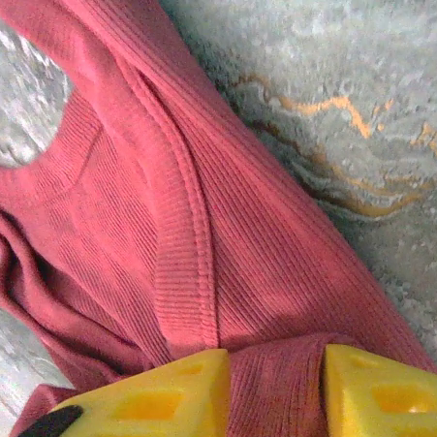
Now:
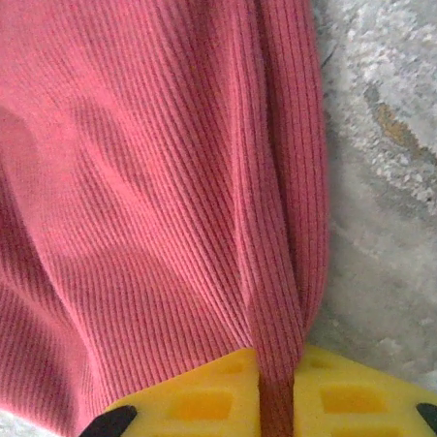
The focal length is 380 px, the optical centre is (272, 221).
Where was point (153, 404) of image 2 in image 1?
on the gripper
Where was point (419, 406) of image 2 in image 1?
on the gripper
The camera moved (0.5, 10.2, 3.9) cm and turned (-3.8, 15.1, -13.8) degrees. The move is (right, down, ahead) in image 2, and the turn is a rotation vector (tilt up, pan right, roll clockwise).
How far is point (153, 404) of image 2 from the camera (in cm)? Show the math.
In image 1: it moves with the camera, so can't triangulate
Depth ≈ 6.5 cm
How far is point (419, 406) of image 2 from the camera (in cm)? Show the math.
In image 1: it moves with the camera, so can't triangulate
Depth ≈ 6.2 cm
